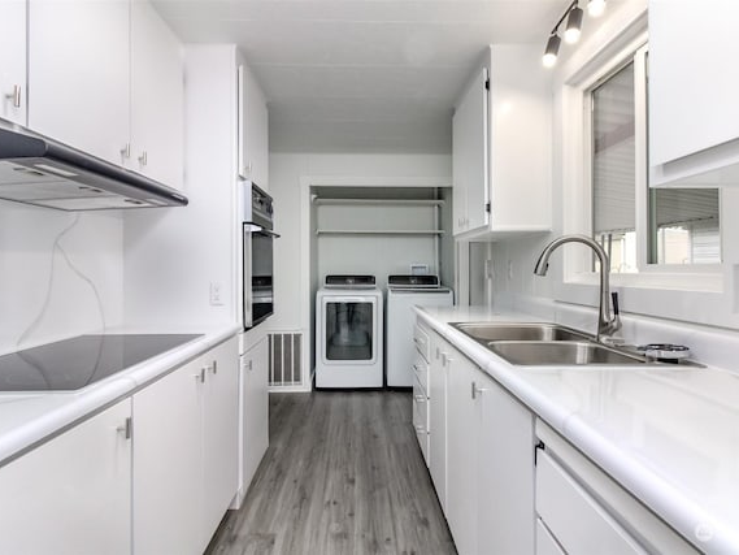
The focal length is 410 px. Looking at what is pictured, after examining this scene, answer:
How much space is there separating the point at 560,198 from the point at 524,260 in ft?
1.70

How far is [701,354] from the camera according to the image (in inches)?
43.3

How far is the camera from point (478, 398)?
4.04 ft

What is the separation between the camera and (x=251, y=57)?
2.19m

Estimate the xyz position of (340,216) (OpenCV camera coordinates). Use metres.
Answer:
(-0.32, -0.69, 4.67)

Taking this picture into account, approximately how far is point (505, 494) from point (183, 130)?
2038mm

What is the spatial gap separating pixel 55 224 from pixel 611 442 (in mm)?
1876

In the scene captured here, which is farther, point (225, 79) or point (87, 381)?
point (225, 79)

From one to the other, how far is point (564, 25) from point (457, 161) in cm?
98

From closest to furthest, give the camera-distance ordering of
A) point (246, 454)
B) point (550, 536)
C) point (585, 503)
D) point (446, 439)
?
point (585, 503) → point (550, 536) → point (446, 439) → point (246, 454)

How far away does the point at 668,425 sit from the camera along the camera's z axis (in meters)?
0.66

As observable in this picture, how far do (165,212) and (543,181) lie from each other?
189 cm

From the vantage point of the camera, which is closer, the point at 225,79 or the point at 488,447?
the point at 488,447

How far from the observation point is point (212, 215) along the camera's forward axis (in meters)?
2.04

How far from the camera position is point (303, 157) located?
3900 millimetres

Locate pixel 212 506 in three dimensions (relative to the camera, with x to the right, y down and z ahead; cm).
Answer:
(-61, 89, 161)

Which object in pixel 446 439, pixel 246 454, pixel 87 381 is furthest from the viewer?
pixel 246 454

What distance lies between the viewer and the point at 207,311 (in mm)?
2025

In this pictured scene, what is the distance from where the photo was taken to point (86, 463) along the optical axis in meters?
0.88

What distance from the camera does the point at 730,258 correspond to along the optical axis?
1.05 m

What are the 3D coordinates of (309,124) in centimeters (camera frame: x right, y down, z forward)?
(-46, -117, 315)

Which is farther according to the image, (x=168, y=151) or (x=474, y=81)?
(x=474, y=81)

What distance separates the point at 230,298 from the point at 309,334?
1.92 metres
